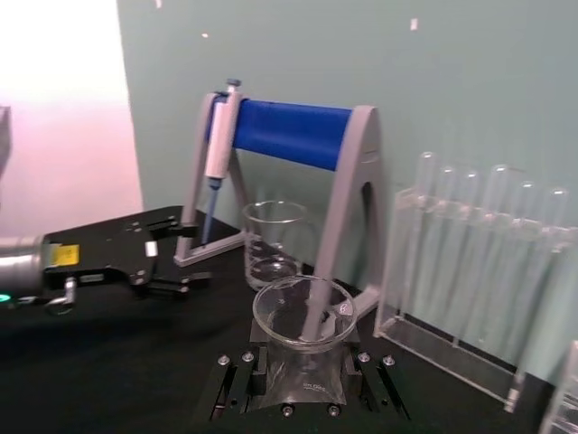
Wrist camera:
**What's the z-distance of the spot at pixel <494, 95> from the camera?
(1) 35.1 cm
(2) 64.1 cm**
1

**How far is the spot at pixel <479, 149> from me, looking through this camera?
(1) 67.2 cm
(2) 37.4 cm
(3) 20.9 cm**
2

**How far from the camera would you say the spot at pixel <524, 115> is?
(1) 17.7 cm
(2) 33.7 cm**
2

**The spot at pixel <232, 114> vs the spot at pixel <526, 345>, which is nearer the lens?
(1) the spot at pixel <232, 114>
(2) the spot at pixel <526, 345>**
2

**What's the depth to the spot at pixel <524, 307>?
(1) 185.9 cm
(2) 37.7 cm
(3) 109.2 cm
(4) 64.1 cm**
2

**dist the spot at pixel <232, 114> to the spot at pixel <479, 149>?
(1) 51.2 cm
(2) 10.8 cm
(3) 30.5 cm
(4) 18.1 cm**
3

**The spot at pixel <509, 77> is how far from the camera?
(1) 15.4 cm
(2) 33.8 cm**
2

